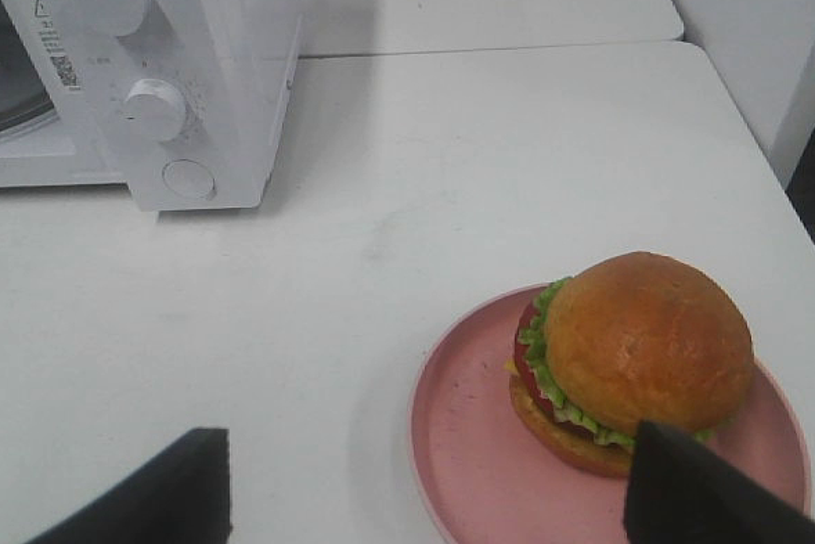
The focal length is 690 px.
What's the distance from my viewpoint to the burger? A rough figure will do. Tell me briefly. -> It's roughly 32 cm from the lens.
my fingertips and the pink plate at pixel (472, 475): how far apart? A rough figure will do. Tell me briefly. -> 27 cm from the fingertips.
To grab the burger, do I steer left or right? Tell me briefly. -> Right for the burger.
